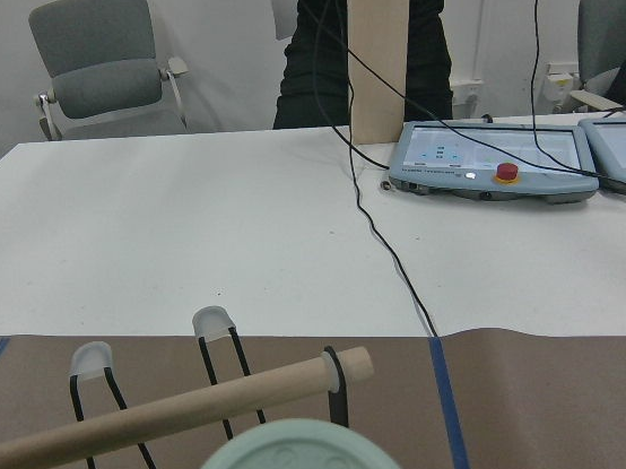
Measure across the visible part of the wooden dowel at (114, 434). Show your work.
Real span ≈ 1.3 cm
Endpoints: (109, 414), (118, 447)
Span in pixels = sqrt((118 - 109)^2 + (447 - 414)^2) = 34 px
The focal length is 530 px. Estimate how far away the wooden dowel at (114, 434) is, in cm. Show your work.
Distance from the camera = focal length * real span / span in pixels = 530 * 1.3 / 34 = 20.3 cm
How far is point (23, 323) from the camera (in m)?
0.687
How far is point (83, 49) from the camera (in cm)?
203.0
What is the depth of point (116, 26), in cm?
203.4
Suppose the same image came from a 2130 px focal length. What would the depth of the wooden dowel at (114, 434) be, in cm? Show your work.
Distance from the camera = focal length * real span / span in pixels = 2130 * 1.3 / 34 = 81.4 cm
